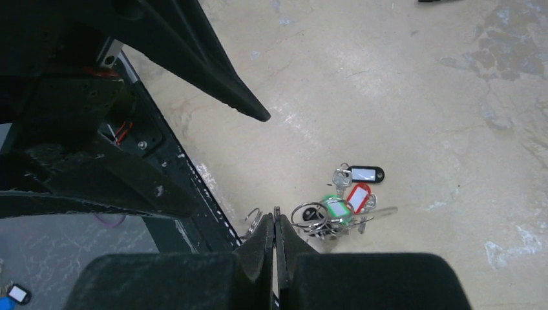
1. What's the z-distance of the spot at (73, 238) from the camera?
approximately 45.5 cm
2. I want the one farther from the camera, the spot at (268, 53) or the spot at (507, 252).
the spot at (268, 53)
3. What is the direct line distance between the spot at (268, 53) and the spot at (410, 143)?
approximately 24.7 cm
4. What depth does the camera see the spot at (158, 223) at?
approximately 42.2 cm
5. How much distance separates the camera from the spot at (50, 111)?
approximately 13.2 cm
6. the camera and the spot at (477, 78) less than 20 cm apart? Reply YES or NO.
NO
7. Can you tell if the spot at (410, 143) is more than 50 cm away from the camera? Reply YES or NO.
NO
8. The spot at (507, 252) from the spot at (73, 238), distance?
approximately 61.5 cm
